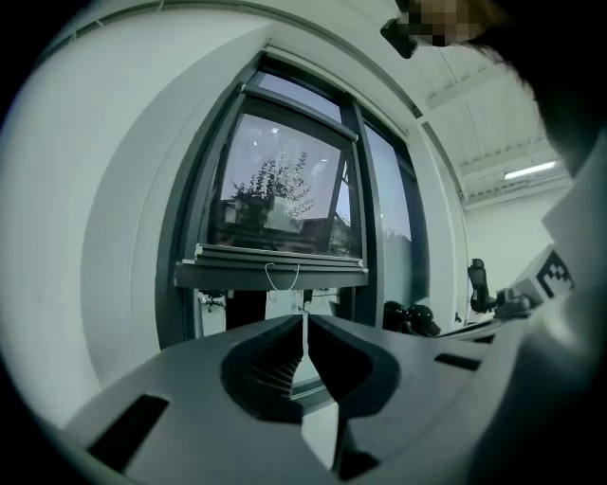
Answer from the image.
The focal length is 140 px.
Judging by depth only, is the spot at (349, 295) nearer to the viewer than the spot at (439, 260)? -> Yes.
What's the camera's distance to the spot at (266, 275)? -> 438 mm.
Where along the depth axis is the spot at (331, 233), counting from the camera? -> 632 mm.
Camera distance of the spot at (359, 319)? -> 657 mm.
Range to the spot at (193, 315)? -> 358 mm.
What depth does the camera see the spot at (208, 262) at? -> 354 mm.
